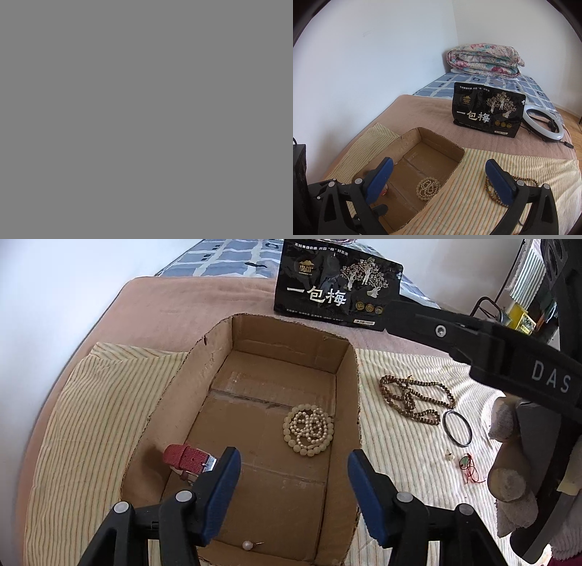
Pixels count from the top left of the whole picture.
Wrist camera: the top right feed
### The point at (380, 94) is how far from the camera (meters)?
0.517 m.

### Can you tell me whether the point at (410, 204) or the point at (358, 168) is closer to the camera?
The point at (410, 204).

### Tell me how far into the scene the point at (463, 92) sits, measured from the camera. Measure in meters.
0.339 m.

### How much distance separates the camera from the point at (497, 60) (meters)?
0.759 m.

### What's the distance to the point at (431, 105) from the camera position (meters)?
0.528 m.

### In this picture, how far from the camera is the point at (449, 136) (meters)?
0.365 m.

